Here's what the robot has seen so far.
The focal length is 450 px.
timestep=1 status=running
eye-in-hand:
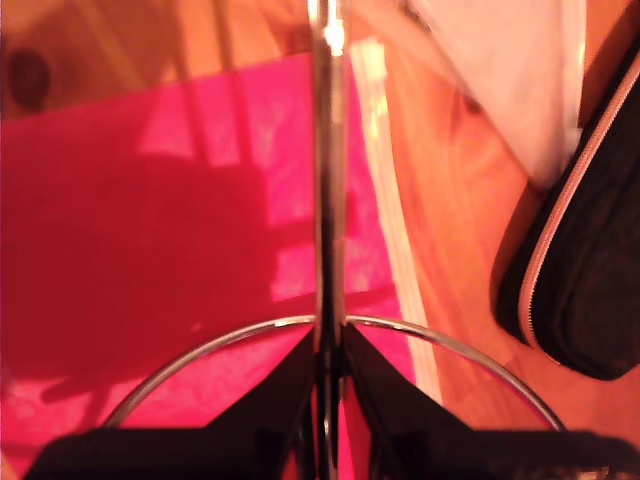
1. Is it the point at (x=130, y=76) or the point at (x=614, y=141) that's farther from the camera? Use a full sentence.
In this photo, of the point at (x=130, y=76) and the point at (x=614, y=141), the more distant one is the point at (x=614, y=141).
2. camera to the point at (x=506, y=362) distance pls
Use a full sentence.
Looking through the camera, the point at (x=506, y=362) is about 257 millimeters away.
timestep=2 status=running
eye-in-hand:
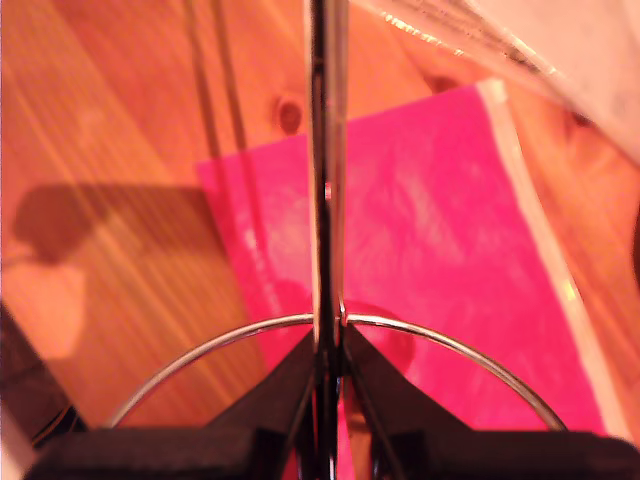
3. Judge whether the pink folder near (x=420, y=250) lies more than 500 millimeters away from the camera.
no
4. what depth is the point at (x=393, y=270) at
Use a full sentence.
Along the camera's viewing axis, the point at (x=393, y=270) is 230 millimeters out.
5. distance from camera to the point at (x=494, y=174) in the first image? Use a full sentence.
The point at (x=494, y=174) in the first image lies at roughly 222 millimeters from the camera.
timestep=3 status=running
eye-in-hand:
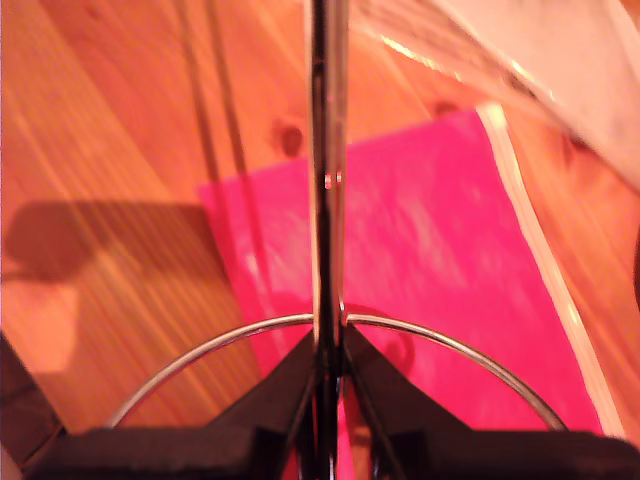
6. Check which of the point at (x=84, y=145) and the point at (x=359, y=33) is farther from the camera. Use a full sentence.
From the camera's viewpoint, the farther of the point at (x=84, y=145) and the point at (x=359, y=33) is the point at (x=359, y=33).
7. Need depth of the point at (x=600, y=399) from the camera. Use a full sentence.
By my estimate, the point at (x=600, y=399) is 245 millimeters from the camera.
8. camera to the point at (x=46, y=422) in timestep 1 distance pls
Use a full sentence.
The depth of the point at (x=46, y=422) in timestep 1 is 154 millimeters.
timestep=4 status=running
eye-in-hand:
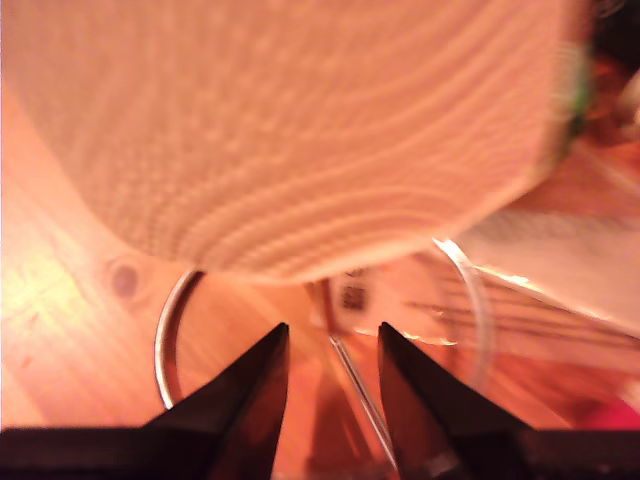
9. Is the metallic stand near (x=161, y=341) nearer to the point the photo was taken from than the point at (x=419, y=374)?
no
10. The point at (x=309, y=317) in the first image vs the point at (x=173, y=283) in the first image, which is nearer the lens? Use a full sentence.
When the point at (x=309, y=317) in the first image and the point at (x=173, y=283) in the first image are compared by distance to the camera, the closer is the point at (x=173, y=283) in the first image.
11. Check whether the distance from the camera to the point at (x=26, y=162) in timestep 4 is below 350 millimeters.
yes
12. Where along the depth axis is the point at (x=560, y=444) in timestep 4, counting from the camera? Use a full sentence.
Measured from the camera, the point at (x=560, y=444) in timestep 4 is 55 millimeters away.
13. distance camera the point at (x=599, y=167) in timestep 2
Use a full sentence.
The z-distance from the camera to the point at (x=599, y=167) in timestep 2 is 267 millimeters.
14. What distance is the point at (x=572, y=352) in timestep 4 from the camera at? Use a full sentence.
Relative to the camera, the point at (x=572, y=352) in timestep 4 sits at a depth of 204 millimeters.
